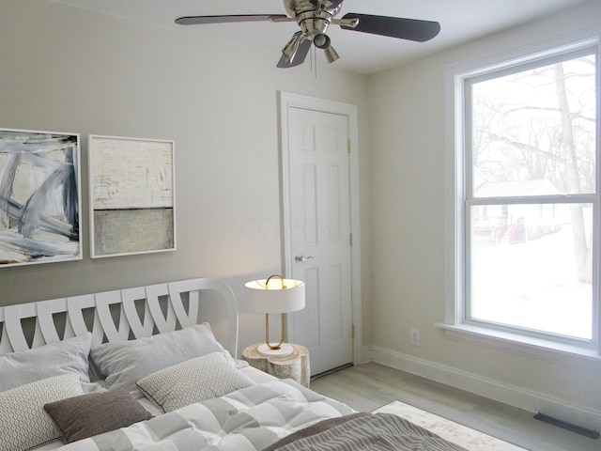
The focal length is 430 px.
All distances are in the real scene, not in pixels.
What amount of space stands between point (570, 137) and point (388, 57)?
57.8 inches

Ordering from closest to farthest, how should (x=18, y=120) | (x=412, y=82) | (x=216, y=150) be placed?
1. (x=18, y=120)
2. (x=216, y=150)
3. (x=412, y=82)

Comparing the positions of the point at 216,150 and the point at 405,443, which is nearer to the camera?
the point at 405,443

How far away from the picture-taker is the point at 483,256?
3.29 metres

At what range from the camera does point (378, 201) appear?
392 centimetres

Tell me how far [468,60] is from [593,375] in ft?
7.46

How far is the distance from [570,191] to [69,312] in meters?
3.12

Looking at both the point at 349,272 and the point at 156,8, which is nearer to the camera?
the point at 156,8

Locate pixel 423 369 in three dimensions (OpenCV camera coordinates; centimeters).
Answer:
(103, 120, 357)

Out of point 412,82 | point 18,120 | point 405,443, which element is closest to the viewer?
point 405,443

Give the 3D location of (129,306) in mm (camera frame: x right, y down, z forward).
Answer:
(-1009, 478, 2527)

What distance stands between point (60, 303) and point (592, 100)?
3349 millimetres

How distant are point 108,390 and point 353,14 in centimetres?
197

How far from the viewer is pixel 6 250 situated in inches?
85.4

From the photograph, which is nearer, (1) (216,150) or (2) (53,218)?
(2) (53,218)

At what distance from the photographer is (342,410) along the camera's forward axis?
188 centimetres

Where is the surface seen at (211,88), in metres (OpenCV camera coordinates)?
(-0.61, -0.94, 2.96)

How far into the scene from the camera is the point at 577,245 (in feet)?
9.11

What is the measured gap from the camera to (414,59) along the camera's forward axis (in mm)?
3521

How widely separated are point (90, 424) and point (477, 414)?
94.2 inches

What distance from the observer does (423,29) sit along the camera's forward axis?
1.62m

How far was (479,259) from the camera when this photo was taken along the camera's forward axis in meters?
3.32

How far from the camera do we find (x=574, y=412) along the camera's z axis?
271 centimetres
